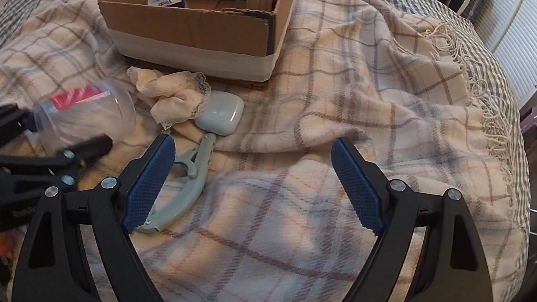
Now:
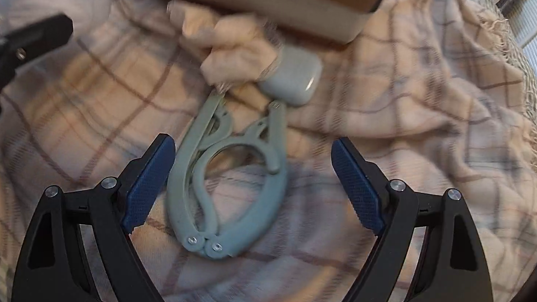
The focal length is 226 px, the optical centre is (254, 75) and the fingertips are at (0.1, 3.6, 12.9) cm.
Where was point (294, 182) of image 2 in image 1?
[209, 185]
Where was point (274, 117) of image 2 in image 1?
[203, 145]
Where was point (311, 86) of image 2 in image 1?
[233, 119]
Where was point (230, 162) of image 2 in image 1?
[171, 176]
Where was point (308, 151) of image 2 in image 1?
[233, 168]
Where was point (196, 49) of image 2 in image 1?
[149, 100]
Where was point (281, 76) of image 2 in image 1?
[208, 114]
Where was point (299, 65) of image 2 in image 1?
[221, 104]
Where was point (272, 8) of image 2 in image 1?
[199, 65]
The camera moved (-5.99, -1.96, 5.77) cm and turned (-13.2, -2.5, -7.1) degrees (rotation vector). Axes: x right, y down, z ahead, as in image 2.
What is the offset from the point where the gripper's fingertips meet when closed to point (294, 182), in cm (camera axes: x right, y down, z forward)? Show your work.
Same point in image 1: (209, 185)
Lens distortion: too large to triangulate
Depth by eye ~ 11.9 cm
Right of the camera ~ 2.3 cm
Down from the camera ~ 6.2 cm
From the fingertips = (right, down, depth) - fingertips = (2.3, 6.2, 11.9) - (0.1, 3.6, 12.9) = (2.2, 2.6, -1.0) cm
If I closed now, would that point be between the fingertips? no
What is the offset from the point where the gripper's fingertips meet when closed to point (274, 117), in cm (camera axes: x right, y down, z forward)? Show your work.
Same point in image 1: (203, 145)
Lens distortion: small
With the camera's turn undone = (203, 145) rotated by (13.2, 2.5, 7.1) degrees = (210, 85)
Parallax in x = 210 - 274 = -64 px
Pixels from centre = 210 - 254 = -44 px
Depth = (focal length * move right - pixels from centre * move ahead) / parallax = (226 * (-5.99) - (-44) * 5.77) / (-64) = (-1353.74 - (-253.88)) / (-64) = -1099.86 / (-64) = 17.2 cm
Right of the camera = (x - centre x) * depth / focal length = (274 - 254) * 17.2 / 226 = 1.5 cm
Down from the camera = (y - centre y) * depth / focal length = (117 - 75) * 17.2 / 226 = 3.2 cm
From the fingertips = (right, down, depth) - fingertips = (1.5, 3.2, 17.2) - (0.1, 3.6, 12.9) = (1.4, -0.4, 4.3) cm
If I closed now, would that point be between the fingertips? no
